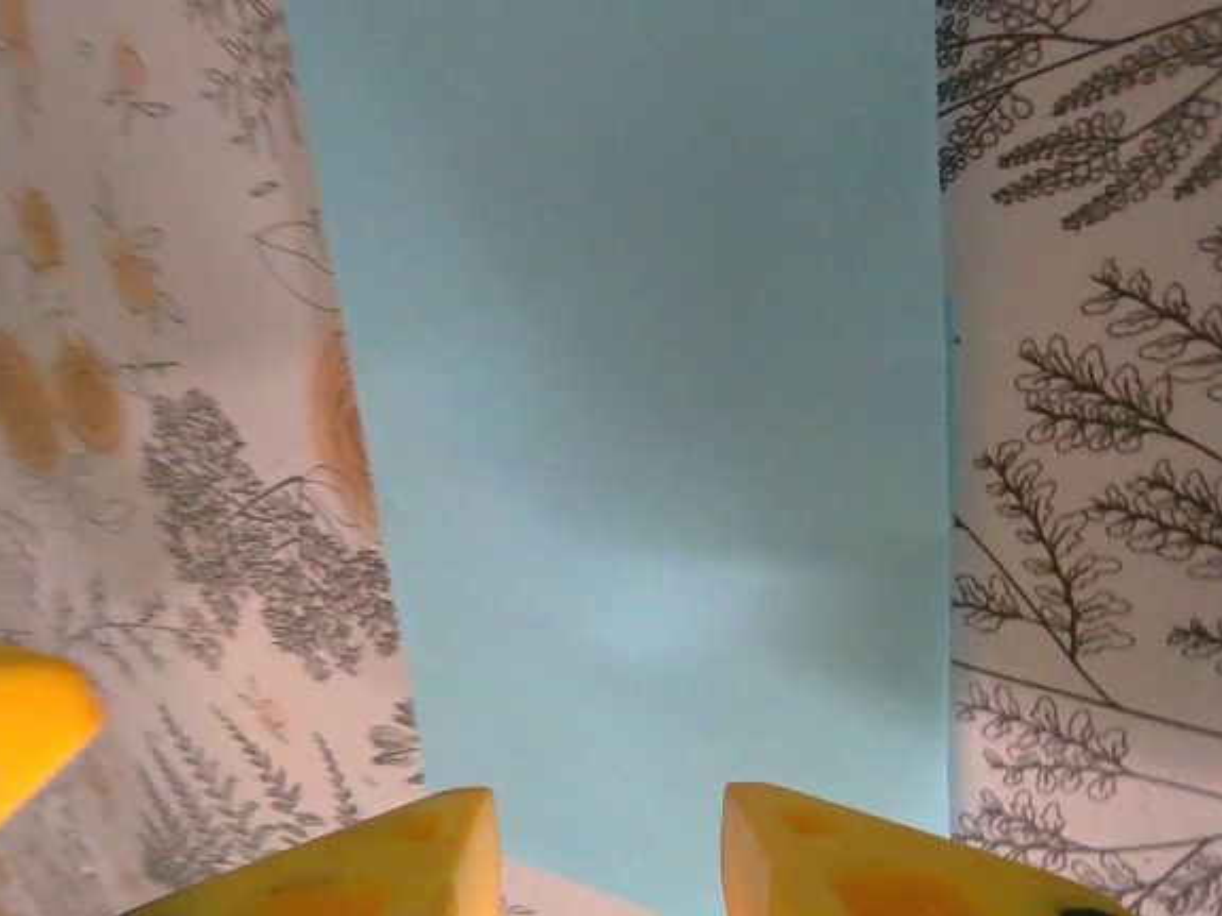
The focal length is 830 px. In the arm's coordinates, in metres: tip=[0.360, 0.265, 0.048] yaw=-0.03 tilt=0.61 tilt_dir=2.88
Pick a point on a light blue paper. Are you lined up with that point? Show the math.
Light blue paper: pixel (634, 232)
Spot straight below the gripper: (748, 688)
Offset right in the image ≈ -0.018 m
Offset up in the image ≈ 0.063 m
Image right, in the arm's axes = (cos(yaw), sin(yaw)) = (cos(-0.03), sin(-0.03)) = (1.000, -0.030)
Image up, in the arm's axes = (-sin(yaw), cos(yaw)) = (0.030, 1.000)
Move = offset right * image right + offset up * image up = -0.018 * (1.000, -0.030) + 0.063 * (0.030, 1.000) = (-0.016, 0.064) m
New position = tip + move = (0.360, 0.265) + (-0.016, 0.064) = (0.344, 0.329) m
Length of the move = sqrt((-0.016)^2 + 0.064^2) = 0.066 m
Lined up (within 0.02 m)? 0.066 >= 0.02, so no
